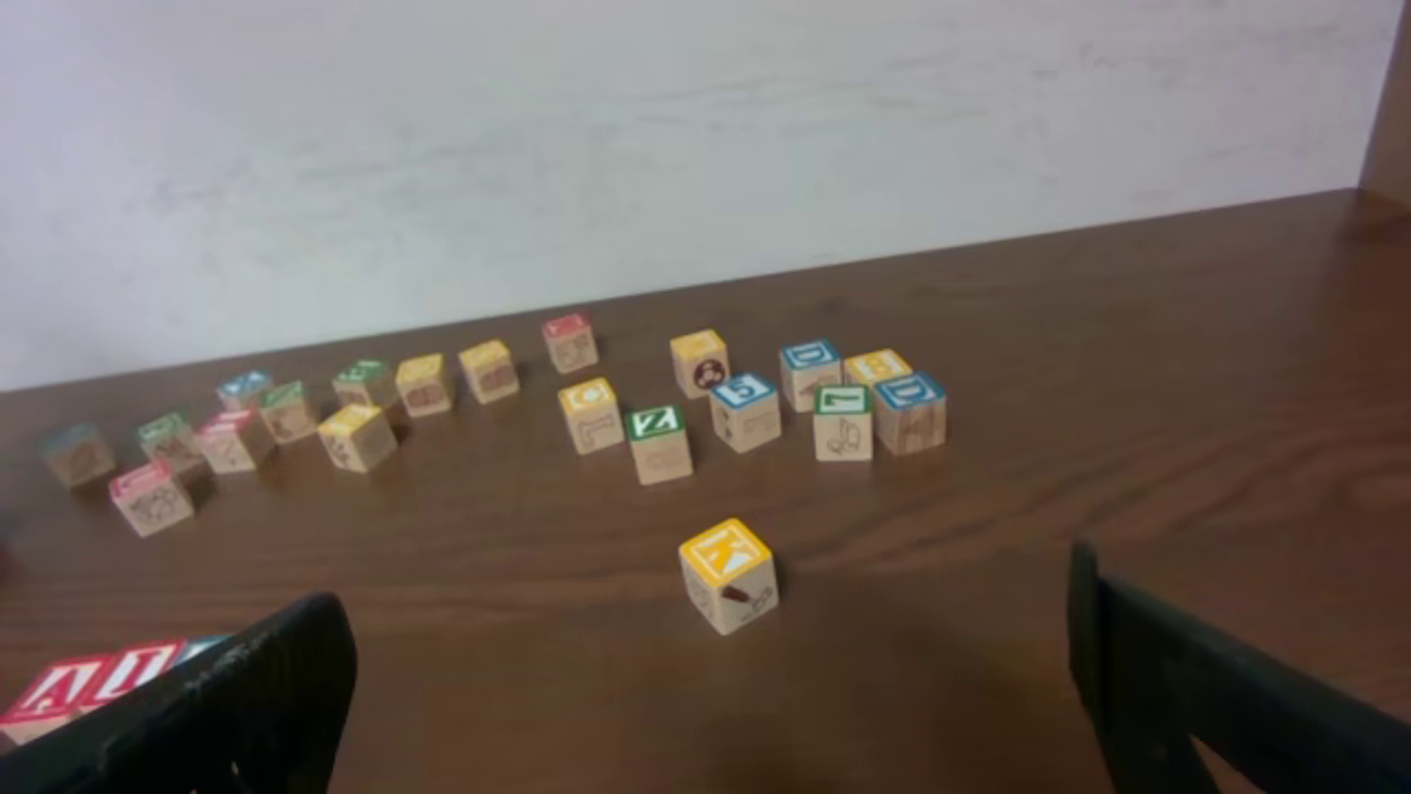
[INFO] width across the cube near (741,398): 37 millimeters
